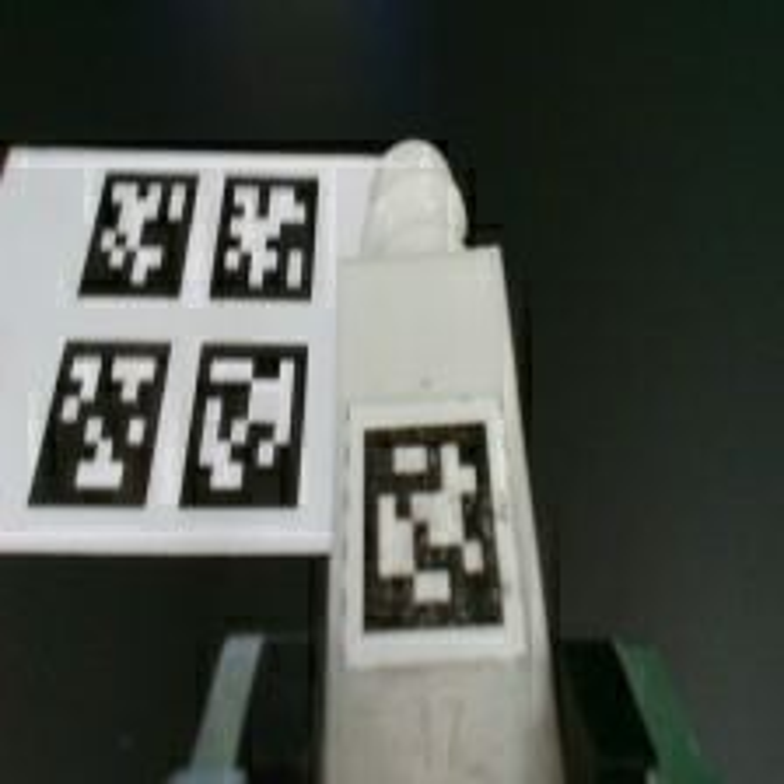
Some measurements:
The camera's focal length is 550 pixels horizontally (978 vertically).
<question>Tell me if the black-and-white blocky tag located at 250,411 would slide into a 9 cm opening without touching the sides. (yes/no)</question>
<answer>yes</answer>
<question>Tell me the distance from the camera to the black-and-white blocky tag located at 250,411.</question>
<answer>Approximately 24.1 cm.</answer>
